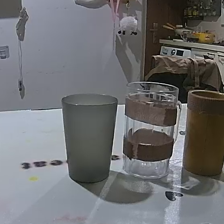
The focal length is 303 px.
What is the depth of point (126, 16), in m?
1.273
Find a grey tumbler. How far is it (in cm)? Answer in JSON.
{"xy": [90, 138], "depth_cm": 39.1}
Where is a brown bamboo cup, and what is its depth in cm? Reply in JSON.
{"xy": [207, 132], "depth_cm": 41.9}
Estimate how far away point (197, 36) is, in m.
2.829
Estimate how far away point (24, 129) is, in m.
0.632
